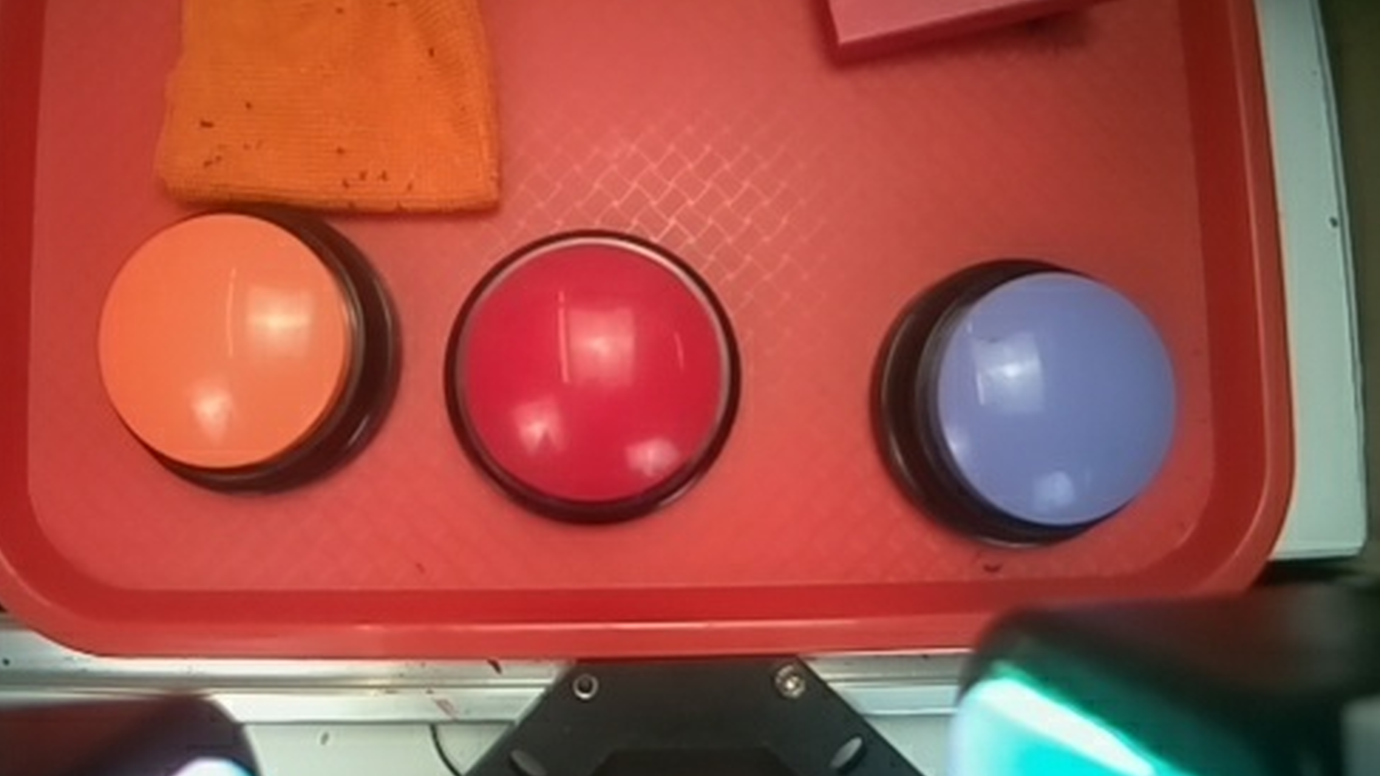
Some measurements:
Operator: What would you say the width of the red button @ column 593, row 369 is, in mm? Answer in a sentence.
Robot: The real-world width of the red button @ column 593, row 369 is close to 82 millimeters.
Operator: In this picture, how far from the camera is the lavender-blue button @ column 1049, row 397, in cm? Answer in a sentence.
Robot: The lavender-blue button @ column 1049, row 397 lies at roughly 26.0 centimeters from the camera.
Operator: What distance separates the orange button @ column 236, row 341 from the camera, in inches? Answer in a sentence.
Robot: The camera is separated from the orange button @ column 236, row 341 by 10.3 inches.
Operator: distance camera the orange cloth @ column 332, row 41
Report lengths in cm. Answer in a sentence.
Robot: The depth of the orange cloth @ column 332, row 41 is 29.3 centimeters.
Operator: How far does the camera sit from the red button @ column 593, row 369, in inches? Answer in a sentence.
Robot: The estimated depth of the red button @ column 593, row 369 from the camera is 10.2 inches.
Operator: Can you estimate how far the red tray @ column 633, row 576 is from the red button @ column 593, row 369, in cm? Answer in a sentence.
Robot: The red button @ column 593, row 369 and the red tray @ column 633, row 576 are 7.3 centimeters apart.
